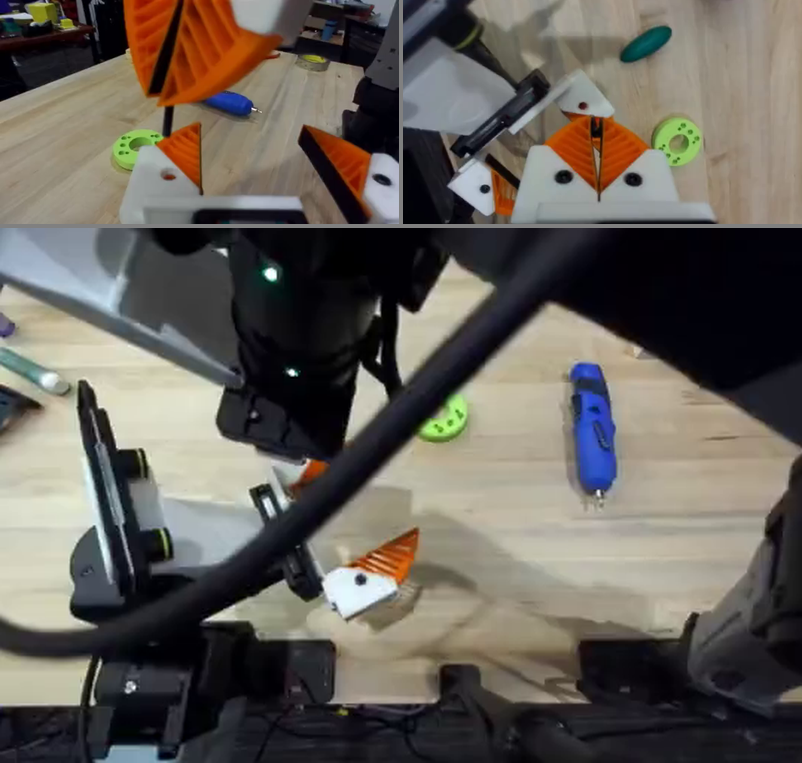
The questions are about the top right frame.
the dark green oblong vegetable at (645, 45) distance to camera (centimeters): 38.7
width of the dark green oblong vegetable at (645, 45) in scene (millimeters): 35
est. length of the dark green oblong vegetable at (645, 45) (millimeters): 90
